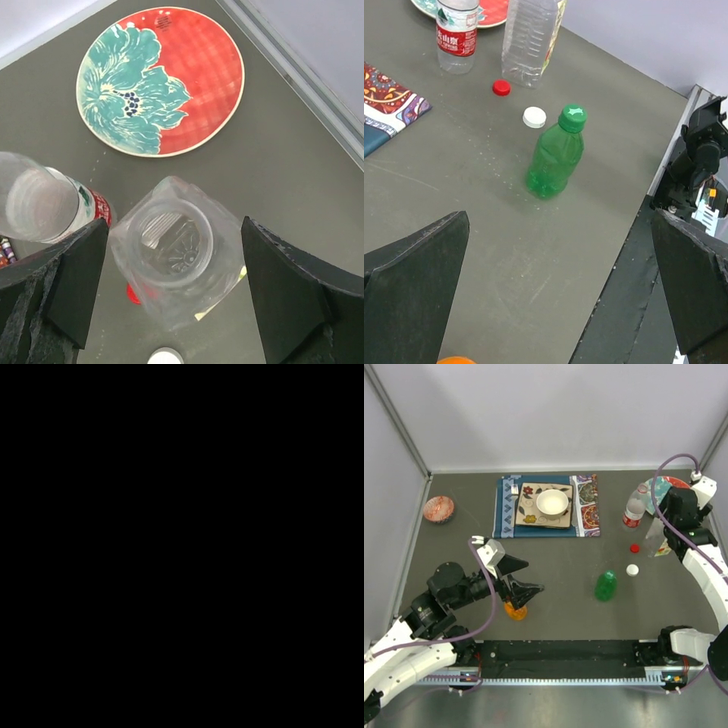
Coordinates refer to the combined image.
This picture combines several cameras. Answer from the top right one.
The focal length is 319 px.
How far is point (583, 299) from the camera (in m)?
0.411
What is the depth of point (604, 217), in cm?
49.0
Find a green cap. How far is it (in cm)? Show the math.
Location: (572, 117)
Opposite edges: (566, 131), (579, 106)
Apparent span = sqrt((579 - 566)^2 + (131 - 106)^2) = 28 px
Real span: about 3.3 cm
Distance from the camera = focal length * real span / apparent span = 319 * 3.3 / 28 = 37.6 cm
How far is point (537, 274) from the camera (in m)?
0.413
